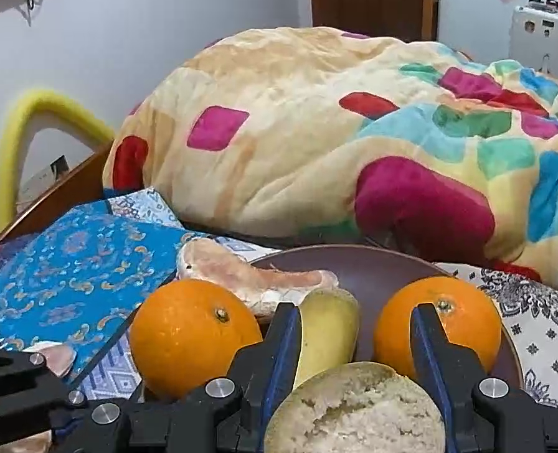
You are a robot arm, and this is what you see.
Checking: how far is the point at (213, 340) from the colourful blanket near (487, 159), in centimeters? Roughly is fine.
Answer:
Approximately 41 cm
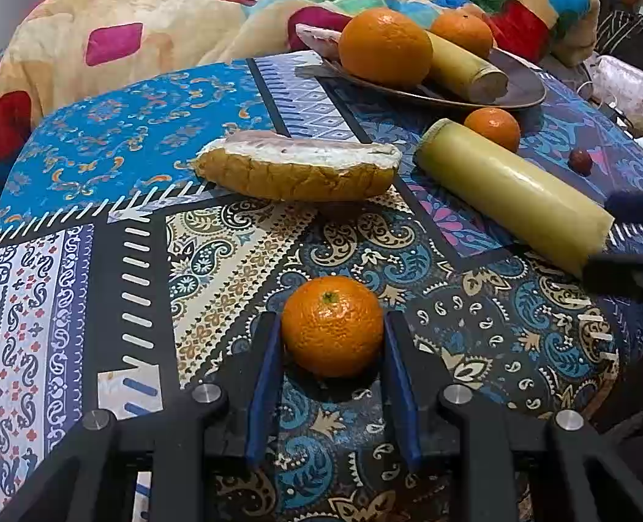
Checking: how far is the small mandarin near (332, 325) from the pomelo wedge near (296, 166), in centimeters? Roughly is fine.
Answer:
Approximately 7 cm
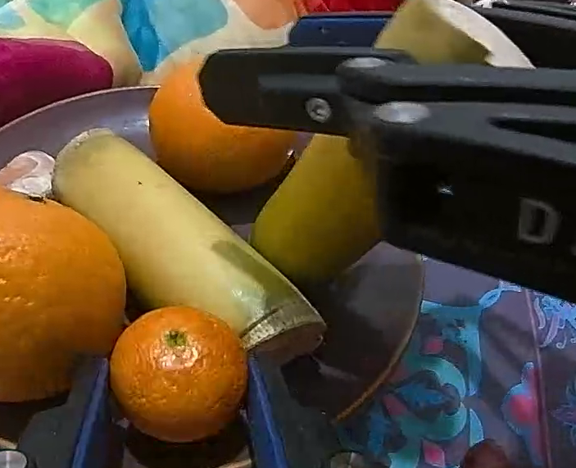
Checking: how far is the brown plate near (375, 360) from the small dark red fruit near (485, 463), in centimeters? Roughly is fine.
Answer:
Approximately 5 cm
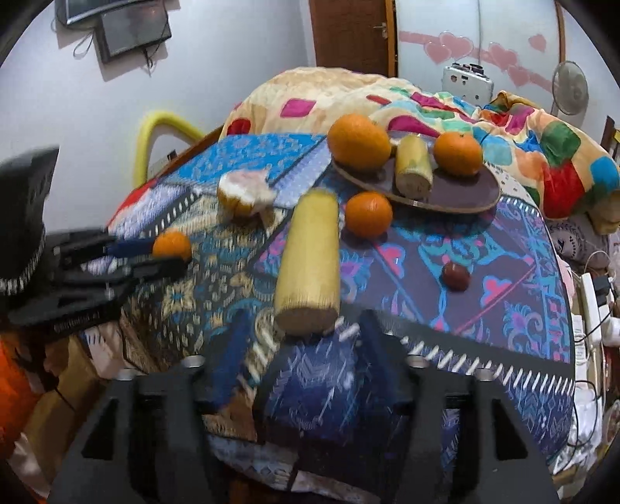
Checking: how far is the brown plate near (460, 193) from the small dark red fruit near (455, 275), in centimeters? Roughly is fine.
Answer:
Approximately 12 cm
